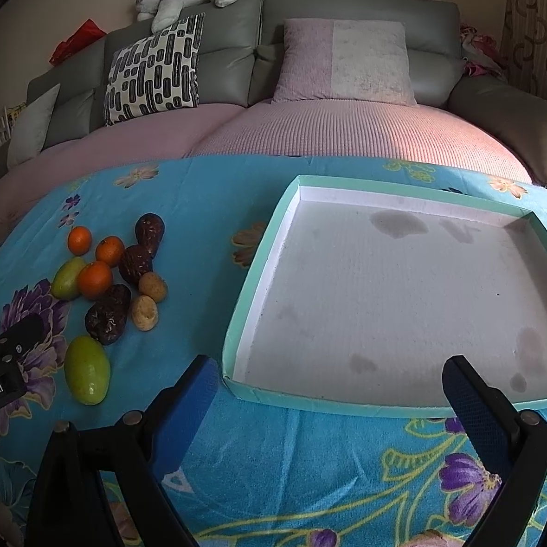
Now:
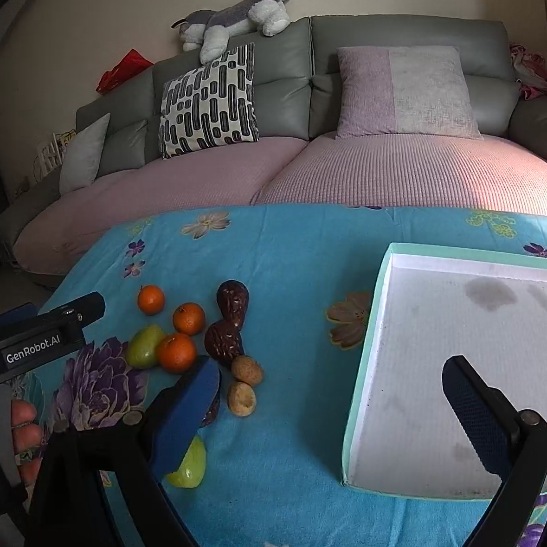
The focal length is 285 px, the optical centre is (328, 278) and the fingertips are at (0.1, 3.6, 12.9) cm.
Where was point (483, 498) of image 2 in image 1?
[386, 413]
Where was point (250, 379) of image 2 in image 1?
[153, 292]
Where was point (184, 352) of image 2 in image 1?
[100, 277]
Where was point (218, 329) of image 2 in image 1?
[130, 251]
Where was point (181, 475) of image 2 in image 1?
[85, 392]
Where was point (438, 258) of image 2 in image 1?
[345, 190]
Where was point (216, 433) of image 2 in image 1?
[122, 349]
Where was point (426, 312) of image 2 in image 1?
[327, 235]
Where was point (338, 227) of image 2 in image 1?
[255, 171]
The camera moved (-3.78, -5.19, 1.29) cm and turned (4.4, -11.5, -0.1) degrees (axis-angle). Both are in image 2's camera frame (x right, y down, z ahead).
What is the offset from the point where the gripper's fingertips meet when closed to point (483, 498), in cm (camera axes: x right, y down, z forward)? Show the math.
Match in image 1: (386, 413)
Lens distortion: too large to triangulate
Estimated depth ≈ 12.3 cm
Right of the camera ≈ 10.1 cm
Down from the camera ≈ 14.3 cm
From the fingertips = (right, down, depth) − fingertips = (10.1, 14.3, 12.3) − (0.1, 3.6, 12.9) = (10.0, 10.7, -0.6) cm
Would the fingertips close on that exact spot? no
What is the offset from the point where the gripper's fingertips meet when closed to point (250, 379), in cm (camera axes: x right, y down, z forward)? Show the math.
Match in image 1: (153, 292)
Lens distortion: too large to triangulate
Estimated depth ≈ 21.0 cm
Right of the camera ≈ -6.1 cm
Down from the camera ≈ 8.0 cm
From the fingertips = (right, down, depth) − fingertips = (-6.1, 8.0, 21.0) − (0.1, 3.6, 12.9) = (-6.2, 4.4, 8.1) cm
Would the fingertips close on that exact spot? no
